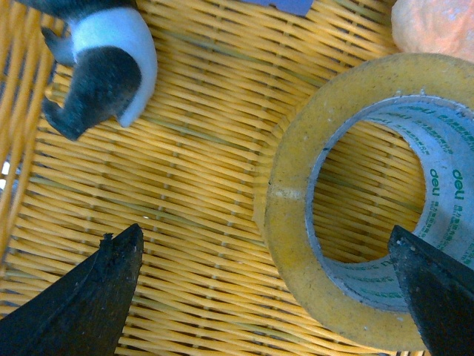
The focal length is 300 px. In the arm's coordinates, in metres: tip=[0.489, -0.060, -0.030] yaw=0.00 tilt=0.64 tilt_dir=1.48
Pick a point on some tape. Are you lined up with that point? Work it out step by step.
Tape: pixel (295, 222)
Spot straight below the gripper: (264, 235)
Gap right in the image ≈ 0.011 m
Gap up in the image ≈ 0.005 m
Image right, in the arm's axes = (cos(yaw), sin(yaw)) = (cos(0.00), sin(0.00)) = (1.000, 0.000)
Image up, in the arm's axes = (-sin(yaw), cos(yaw)) = (0.000, 1.000)
Move = gap right * image right + gap up * image up = 0.011 * (1.000, 0.000) + 0.005 * (0.000, 1.000) = (0.011, 0.005) m
Target = tip + move = (0.489, -0.060) + (0.011, 0.005) = (0.500, -0.055) m
Distance to move = sqrt(0.011^2 + 0.005^2) = 0.012 m
Lined up (within 0.02 m)? 0.012 < 0.02, so yes
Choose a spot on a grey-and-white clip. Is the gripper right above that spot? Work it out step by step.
Grey-and-white clip: pixel (104, 66)
Spot straight below the gripper: (264, 235)
Gap right in the image ≈ -0.060 m
Gap up in the image ≈ 0.060 m
Image right, in the arm's axes = (cos(yaw), sin(yaw)) = (cos(0.00), sin(0.00)) = (1.000, 0.000)
Image up, in the arm's axes = (-sin(yaw), cos(yaw)) = (0.000, 1.000)
Move = gap right * image right + gap up * image up = -0.060 * (1.000, 0.000) + 0.060 * (0.000, 1.000) = (-0.060, 0.060) m
Target = tip + move = (0.489, -0.060) + (-0.060, 0.060) = (0.429, 0.000) m
Distance to move = sqrt((-0.060)^2 + 0.060^2) = 0.085 m
Lined up (within 0.02 m)? 0.085 >= 0.02, so no
